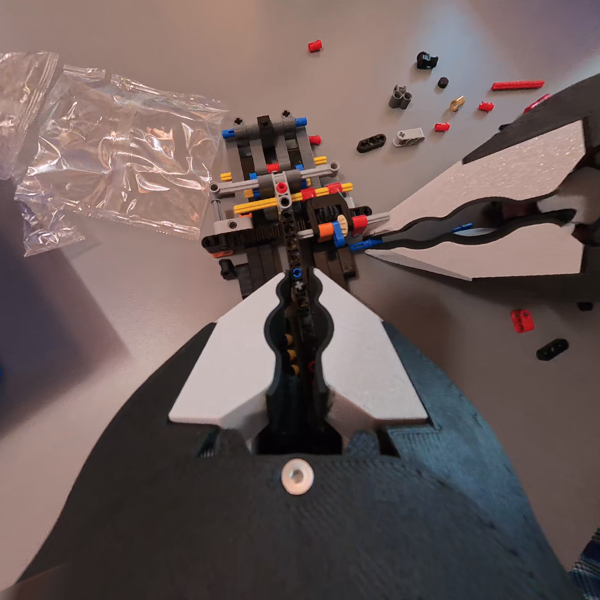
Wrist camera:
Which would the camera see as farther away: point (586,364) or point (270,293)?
Point (586,364).

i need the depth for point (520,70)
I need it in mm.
224 mm.

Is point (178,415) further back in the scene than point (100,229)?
No.

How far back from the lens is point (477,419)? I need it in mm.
63 mm.

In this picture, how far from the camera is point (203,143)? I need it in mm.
177 mm.

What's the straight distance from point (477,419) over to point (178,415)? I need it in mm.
74 mm.

